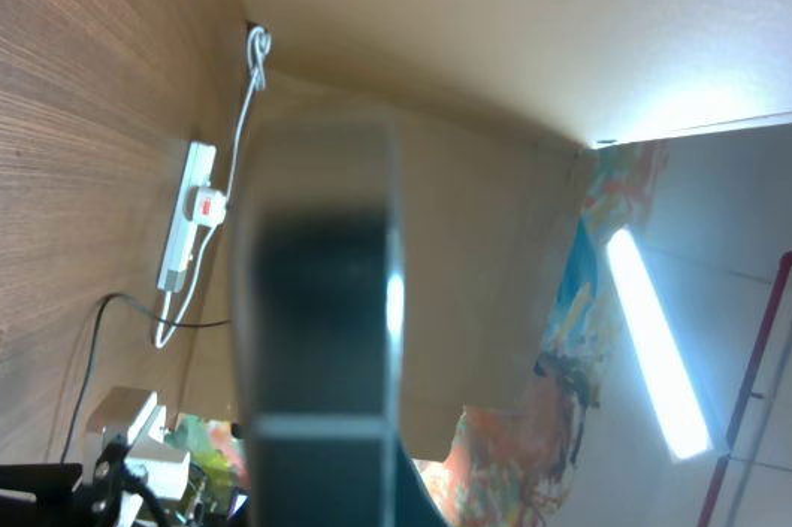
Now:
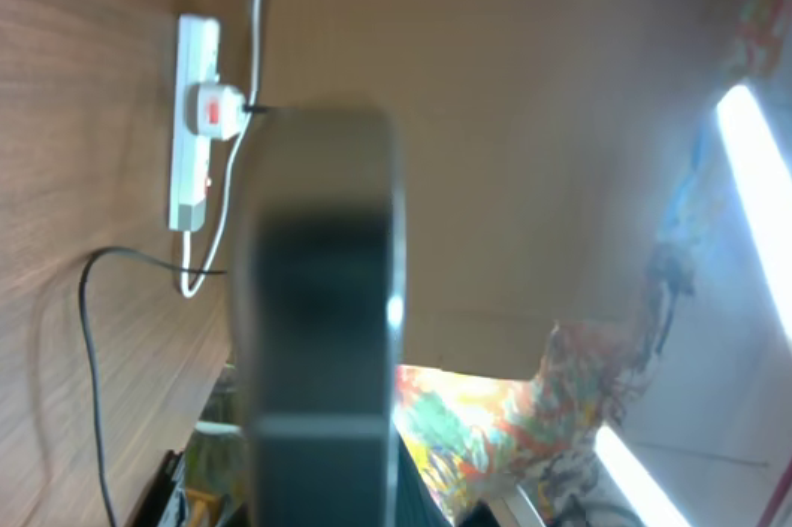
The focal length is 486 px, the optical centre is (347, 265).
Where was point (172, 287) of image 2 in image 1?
[149, 336]
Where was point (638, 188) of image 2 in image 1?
[526, 298]
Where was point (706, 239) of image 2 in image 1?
[607, 357]
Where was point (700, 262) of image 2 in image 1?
[603, 377]
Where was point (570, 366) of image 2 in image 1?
[492, 474]
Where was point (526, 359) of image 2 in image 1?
[439, 442]
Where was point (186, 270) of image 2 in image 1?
[163, 321]
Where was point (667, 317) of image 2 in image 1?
[578, 428]
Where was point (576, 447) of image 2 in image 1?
out of view
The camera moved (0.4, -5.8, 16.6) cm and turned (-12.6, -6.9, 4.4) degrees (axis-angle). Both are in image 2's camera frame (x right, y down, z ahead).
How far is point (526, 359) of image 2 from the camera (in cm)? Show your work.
Same point in image 1: (439, 442)
Lens distortion: small
Corrected for the turn = (439, 442) rotated by (12.6, 6.9, -4.4) degrees = (504, 322)
Parallax in y = 322 - 359 = -37 px
Pixels from centre = 322 - 265 = 57 px
Depth = (focal length × move down - pixels from centre × move ahead) / parallax = (486 × (-5.8) - 57 × 16.6) / (-37) = (-2818.8 - 946.2) / (-37) = -3765 / (-37) = 101.8 cm
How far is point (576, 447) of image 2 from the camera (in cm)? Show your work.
Same point in image 1: out of view, so can't triangulate
Depth ≈ 293.6 cm
